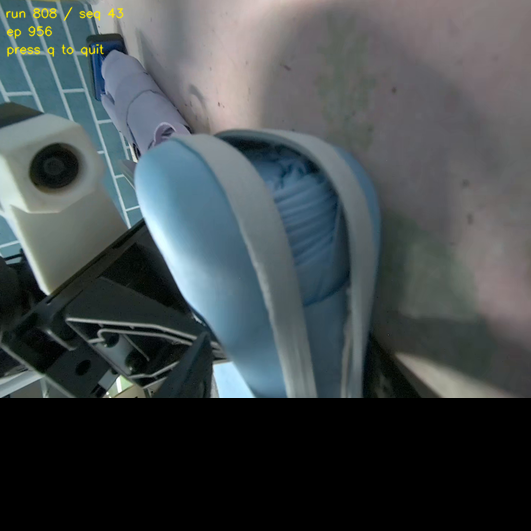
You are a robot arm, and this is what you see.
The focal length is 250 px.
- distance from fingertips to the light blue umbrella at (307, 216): 58 mm.
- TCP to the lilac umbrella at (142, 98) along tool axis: 140 mm.
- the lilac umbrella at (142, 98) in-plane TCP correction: Left by 106 mm / up by 68 mm.
